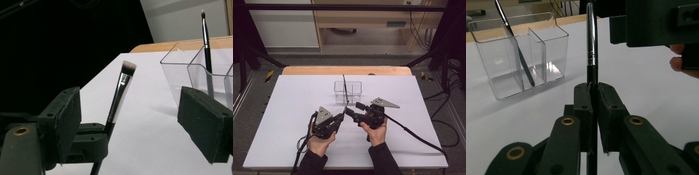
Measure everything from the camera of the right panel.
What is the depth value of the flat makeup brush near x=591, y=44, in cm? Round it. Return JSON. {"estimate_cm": 9}
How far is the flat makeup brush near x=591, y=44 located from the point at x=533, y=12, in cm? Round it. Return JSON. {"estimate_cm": 228}
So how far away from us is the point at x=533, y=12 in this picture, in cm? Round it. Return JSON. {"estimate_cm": 205}
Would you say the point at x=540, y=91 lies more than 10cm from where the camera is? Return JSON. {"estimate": true}
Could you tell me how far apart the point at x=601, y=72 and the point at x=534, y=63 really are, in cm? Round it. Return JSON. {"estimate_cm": 15}
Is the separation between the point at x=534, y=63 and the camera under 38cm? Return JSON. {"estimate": true}
